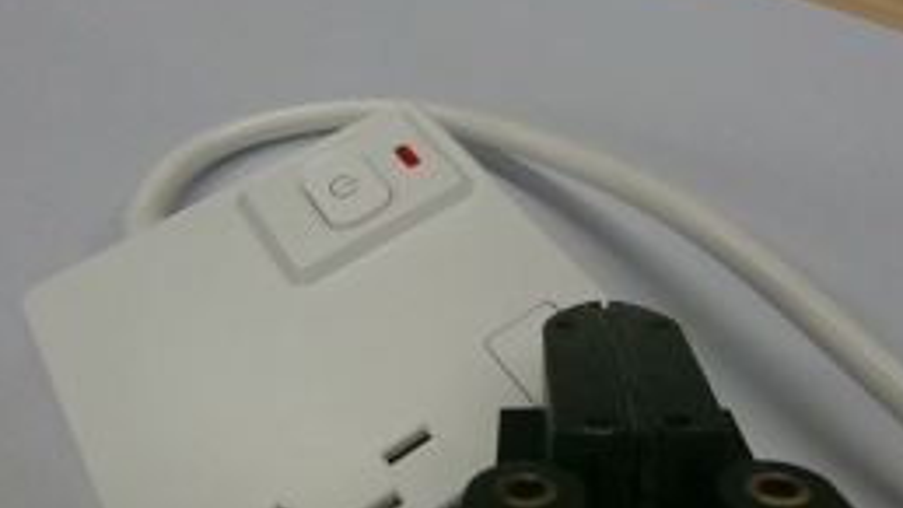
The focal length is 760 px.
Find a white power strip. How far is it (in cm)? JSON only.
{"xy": [292, 345], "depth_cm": 13.0}
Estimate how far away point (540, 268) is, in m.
0.137
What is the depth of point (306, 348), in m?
0.129
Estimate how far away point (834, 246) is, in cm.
16.8
